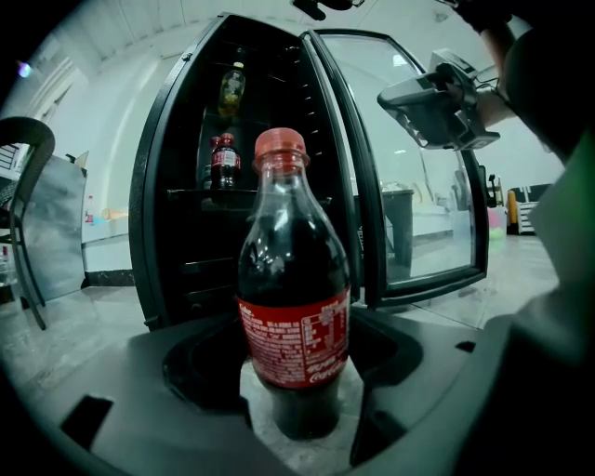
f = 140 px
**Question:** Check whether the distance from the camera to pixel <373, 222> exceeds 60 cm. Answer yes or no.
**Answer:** No

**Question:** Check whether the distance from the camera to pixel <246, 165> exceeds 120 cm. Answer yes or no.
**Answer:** No

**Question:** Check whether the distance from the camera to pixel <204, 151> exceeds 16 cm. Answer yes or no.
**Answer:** Yes

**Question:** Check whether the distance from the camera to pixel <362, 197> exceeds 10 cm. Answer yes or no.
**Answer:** Yes

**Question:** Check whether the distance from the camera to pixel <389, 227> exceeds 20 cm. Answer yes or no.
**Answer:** Yes

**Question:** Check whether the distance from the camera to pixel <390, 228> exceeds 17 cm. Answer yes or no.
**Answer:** Yes

